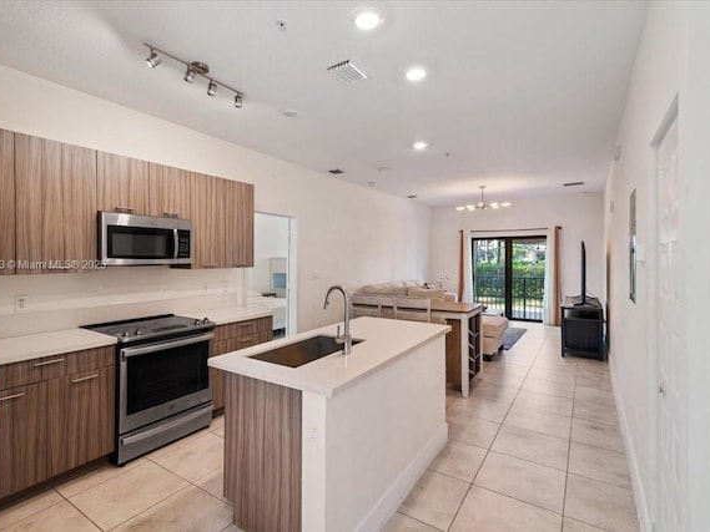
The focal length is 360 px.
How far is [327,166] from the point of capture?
518cm

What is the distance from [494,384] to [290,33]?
414cm

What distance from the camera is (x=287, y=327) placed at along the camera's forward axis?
5.05 m

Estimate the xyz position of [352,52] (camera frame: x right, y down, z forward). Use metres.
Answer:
(-0.02, -1.37, 2.34)

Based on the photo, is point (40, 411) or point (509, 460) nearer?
point (40, 411)

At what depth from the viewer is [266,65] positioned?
2485 mm

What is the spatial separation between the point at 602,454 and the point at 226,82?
4.05 meters

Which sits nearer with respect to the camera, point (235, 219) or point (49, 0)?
point (49, 0)

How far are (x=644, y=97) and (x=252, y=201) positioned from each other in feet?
10.9

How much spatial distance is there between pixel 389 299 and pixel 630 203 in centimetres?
289

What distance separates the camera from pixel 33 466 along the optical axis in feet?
7.17

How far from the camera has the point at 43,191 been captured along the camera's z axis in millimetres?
2404

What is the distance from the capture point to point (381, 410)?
82.3 inches

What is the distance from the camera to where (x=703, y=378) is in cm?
110

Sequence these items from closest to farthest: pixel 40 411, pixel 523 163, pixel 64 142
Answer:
pixel 40 411, pixel 64 142, pixel 523 163

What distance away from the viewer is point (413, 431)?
2.47 m

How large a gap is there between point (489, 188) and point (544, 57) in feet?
15.0

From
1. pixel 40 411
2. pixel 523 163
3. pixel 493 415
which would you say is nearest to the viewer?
pixel 40 411

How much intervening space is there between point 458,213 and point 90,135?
25.8 feet

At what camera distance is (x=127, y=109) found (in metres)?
3.14

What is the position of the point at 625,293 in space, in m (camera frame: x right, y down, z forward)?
(2.22, 0.23, 3.04)

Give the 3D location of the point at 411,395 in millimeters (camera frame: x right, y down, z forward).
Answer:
(373, 870, 2439)

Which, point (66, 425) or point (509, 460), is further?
point (509, 460)
